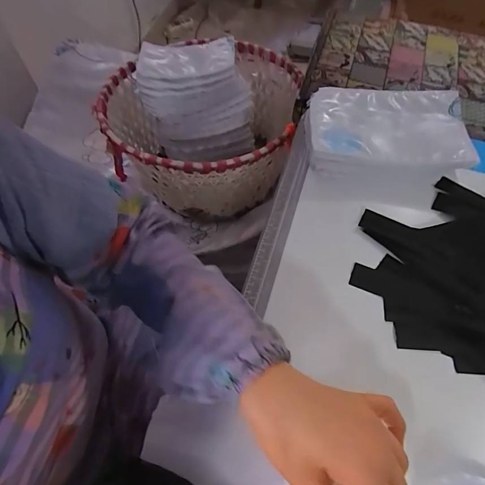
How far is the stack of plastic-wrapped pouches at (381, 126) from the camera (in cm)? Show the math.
Endpoints: (306, 134), (464, 124)
Physical size ~ 22.4 cm
Size in the image = sqrt((464 - 306)**2 + (134 - 124)**2) = 158 px
Focal length ~ 350 px
Distance = focal length * physical size / size in the image = 350 * 22.4 / 158 = 49.6 cm
